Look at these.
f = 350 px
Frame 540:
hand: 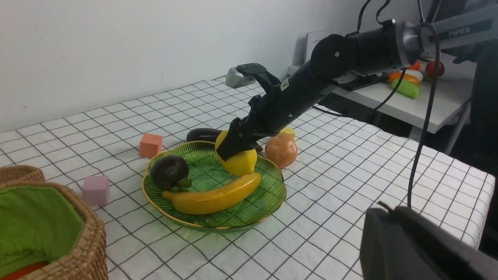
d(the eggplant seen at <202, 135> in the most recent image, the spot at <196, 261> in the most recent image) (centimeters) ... 30.8
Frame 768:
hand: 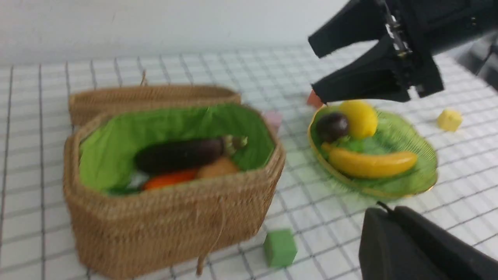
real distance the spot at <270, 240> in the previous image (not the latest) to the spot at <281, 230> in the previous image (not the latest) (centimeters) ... 3.2
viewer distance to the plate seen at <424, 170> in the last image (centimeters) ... 66.4
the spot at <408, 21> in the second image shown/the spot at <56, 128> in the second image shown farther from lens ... spot at <56, 128> in the second image shown
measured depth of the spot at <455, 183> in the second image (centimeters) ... 70.3
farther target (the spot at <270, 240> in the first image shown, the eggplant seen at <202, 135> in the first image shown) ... eggplant seen at <202, 135> in the first image shown
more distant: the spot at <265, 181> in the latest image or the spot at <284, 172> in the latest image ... spot at <284, 172> in the latest image
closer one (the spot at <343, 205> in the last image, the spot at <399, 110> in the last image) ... spot at <343, 205> in the last image
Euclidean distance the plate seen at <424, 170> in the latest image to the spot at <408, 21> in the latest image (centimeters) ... 44.1
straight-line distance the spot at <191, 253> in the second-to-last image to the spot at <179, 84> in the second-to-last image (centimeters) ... 62.6
